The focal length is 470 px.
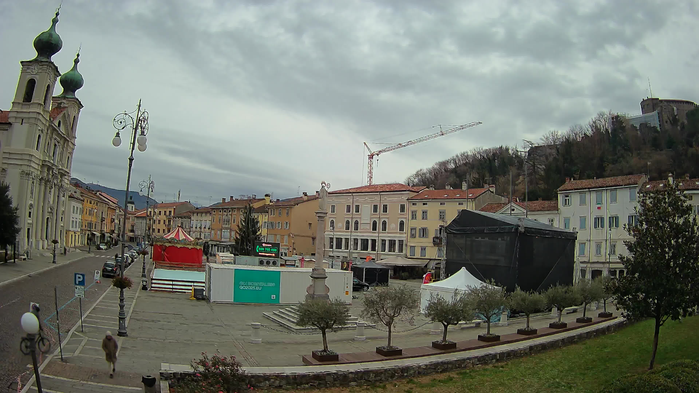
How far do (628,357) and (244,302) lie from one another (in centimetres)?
2151

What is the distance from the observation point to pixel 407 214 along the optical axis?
62.2 meters

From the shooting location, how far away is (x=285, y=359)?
16188 mm

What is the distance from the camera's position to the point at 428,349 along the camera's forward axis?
17.7 meters

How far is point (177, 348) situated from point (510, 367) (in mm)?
11702

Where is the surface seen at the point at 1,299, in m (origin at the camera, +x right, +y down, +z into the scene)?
(-16.65, 4.93, 22.70)

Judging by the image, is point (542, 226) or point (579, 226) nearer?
point (542, 226)

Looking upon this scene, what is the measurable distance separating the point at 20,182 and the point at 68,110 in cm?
2185

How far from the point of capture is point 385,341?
2017 centimetres

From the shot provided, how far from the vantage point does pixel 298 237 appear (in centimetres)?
7362

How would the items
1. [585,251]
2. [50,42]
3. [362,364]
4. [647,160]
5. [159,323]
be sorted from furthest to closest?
[647,160]
[50,42]
[585,251]
[159,323]
[362,364]

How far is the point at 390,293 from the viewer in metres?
17.1

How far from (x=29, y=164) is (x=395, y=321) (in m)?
51.3

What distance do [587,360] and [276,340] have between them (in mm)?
11893

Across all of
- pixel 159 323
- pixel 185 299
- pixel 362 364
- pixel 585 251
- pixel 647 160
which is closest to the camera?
pixel 362 364

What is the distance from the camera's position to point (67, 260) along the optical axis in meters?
53.4

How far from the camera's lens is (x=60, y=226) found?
238ft

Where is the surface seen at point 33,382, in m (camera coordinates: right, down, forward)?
(-7.50, 4.42, 11.26)

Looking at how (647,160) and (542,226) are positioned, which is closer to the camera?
(542,226)

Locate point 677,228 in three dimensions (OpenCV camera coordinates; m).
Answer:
(10.15, 0.98, 14.66)

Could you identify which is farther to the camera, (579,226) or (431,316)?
(579,226)

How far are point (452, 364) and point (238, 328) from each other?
10.7m

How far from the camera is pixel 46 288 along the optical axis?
2866 centimetres
